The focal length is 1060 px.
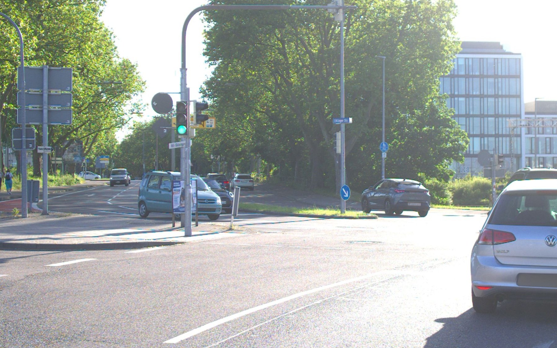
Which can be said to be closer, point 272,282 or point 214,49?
point 272,282

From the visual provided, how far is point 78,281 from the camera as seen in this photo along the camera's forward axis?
1446cm

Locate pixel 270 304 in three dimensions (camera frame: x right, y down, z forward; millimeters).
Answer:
(-85, 1446, 11818)

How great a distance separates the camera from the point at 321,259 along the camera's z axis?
1809 centimetres

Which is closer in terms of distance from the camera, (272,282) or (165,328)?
(165,328)

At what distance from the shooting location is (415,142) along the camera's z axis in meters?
68.7

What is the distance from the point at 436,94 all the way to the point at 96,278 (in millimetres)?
54221

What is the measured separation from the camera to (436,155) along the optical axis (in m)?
68.6

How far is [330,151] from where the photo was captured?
76.4m

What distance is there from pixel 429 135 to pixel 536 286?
196ft

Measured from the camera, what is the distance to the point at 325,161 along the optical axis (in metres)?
79.2

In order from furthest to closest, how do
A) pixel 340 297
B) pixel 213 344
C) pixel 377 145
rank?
1. pixel 377 145
2. pixel 340 297
3. pixel 213 344

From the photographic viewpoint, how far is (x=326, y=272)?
1578 centimetres

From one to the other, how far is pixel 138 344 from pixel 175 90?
19.9 metres

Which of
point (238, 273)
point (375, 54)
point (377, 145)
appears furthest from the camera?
point (377, 145)

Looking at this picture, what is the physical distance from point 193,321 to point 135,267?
6.18 meters

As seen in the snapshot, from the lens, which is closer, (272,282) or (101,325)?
(101,325)

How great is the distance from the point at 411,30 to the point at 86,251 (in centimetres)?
4893

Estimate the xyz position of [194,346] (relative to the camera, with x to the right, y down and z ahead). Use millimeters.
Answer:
(-709, 1450, 8968)

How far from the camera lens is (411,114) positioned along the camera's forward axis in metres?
69.7

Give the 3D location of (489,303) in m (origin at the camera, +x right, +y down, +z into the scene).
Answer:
(2.12, 1.30, 10.72)

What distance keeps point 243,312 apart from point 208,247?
9.86 metres

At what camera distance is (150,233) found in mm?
24714
